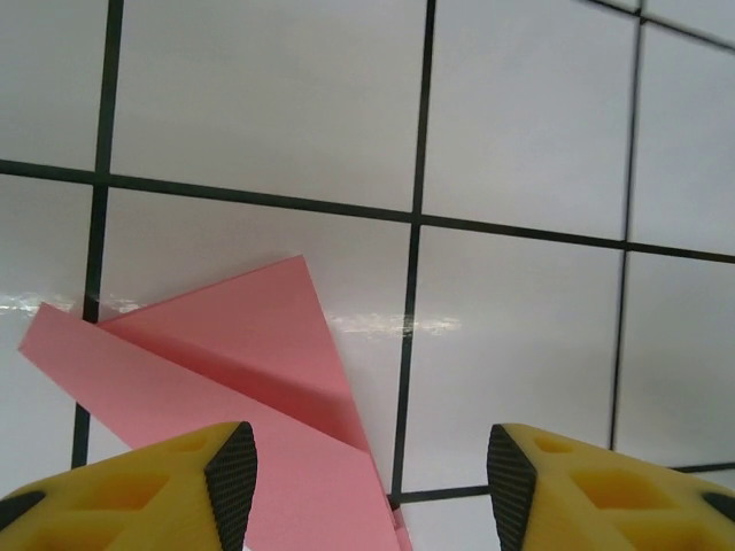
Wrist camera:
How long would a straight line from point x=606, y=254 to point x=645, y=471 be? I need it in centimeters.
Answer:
14.2 cm.
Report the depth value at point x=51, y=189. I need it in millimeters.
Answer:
125 mm.
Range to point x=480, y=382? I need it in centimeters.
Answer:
17.2 cm.
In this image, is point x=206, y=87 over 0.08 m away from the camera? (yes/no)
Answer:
Yes.
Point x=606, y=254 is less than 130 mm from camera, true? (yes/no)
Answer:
No.
